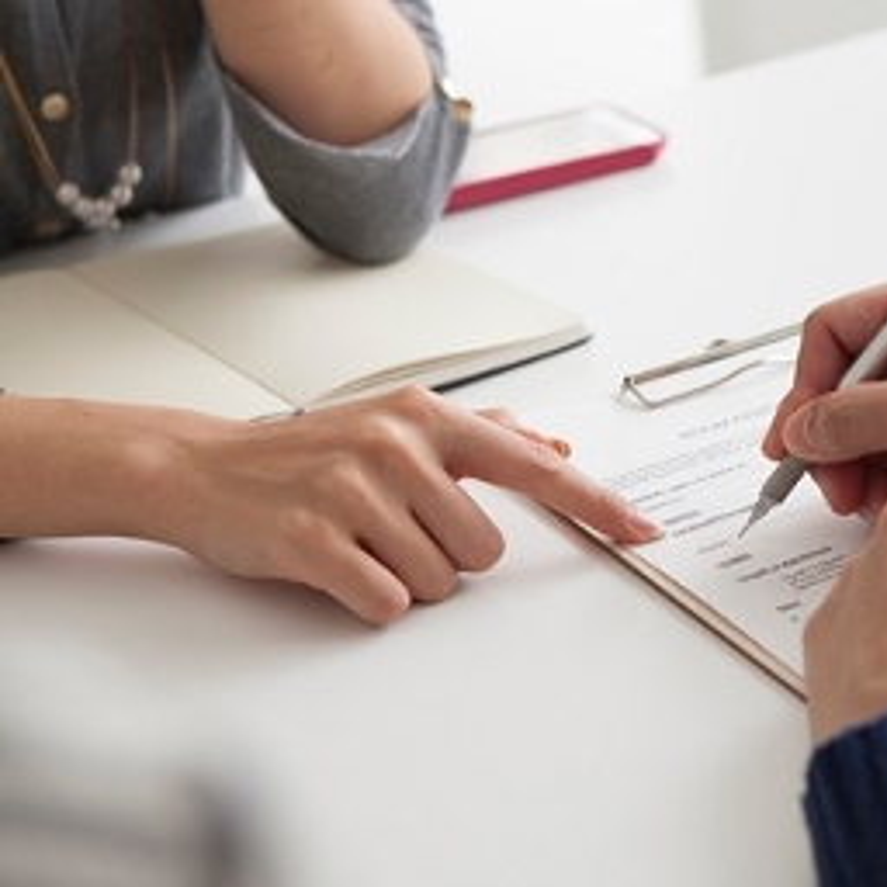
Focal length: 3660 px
The Euclidean distance from the printed form at [791, 542] to the red phone case at [552, 174] measures 0.4m.
As for the printed form and the red phone case, the farther away is the red phone case.
